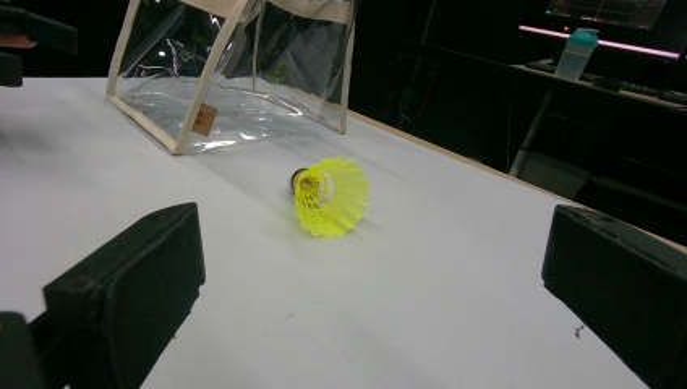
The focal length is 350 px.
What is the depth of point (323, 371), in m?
0.180
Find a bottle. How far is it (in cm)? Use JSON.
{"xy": [577, 52], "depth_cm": 111.1}
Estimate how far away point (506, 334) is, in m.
0.227
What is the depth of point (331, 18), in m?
0.446
